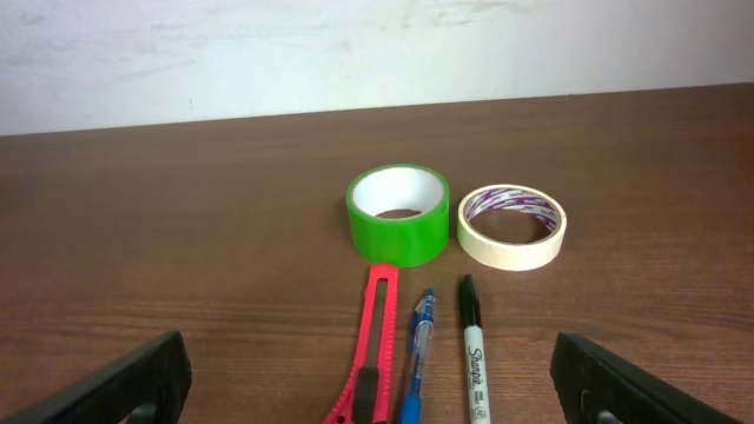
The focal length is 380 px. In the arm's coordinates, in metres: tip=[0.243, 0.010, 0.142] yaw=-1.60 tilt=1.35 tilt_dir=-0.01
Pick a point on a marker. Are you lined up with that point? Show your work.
Marker: at (467, 292)
Spot straight below the gripper: below the picture
Offset right in the picture ≈ 0.057 m
Offset up in the picture ≈ 0.141 m
Picture right, in the arm's axes = (cos(yaw), sin(yaw)) = (cos(-1.60), sin(-1.60)) = (-0.029, -1.000)
Picture up, in the arm's axes = (-sin(yaw), cos(yaw)) = (1.000, -0.029)
Move = offset right × picture right + offset up × picture up = 0.057 × (-0.029, -1.000) + 0.141 × (1.000, -0.029) = (0.139, -0.061) m
Target = tip + move = (0.243, 0.010) + (0.139, -0.061) = (0.382, -0.051) m
Length of the move = √(0.139² + (-0.061)²) = 0.152 m
Lined up (within 0.02 m)? 0.152 ≥ 0.02, so no
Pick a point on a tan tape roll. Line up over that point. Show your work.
Tan tape roll: at (509, 257)
Spot straight below the gripper: below the picture
Offset right in the picture ≈ 0.096 m
Offset up in the picture ≈ 0.168 m
Picture right, in the arm's axes = (cos(yaw), sin(yaw)) = (cos(-1.60), sin(-1.60)) = (-0.029, -1.000)
Picture up, in the arm's axes = (-sin(yaw), cos(yaw)) = (1.000, -0.029)
Move = offset right × picture right + offset up × picture up = 0.096 × (-0.029, -1.000) + 0.168 × (1.000, -0.029) = (0.165, -0.101) m
Target = tip + move = (0.243, 0.010) + (0.165, -0.101) = (0.408, -0.091) m
Length of the move = √(0.165² + (-0.101)²) = 0.193 m
Lined up before the move (within 0.02 m)? 0.193 ≥ 0.02, so no
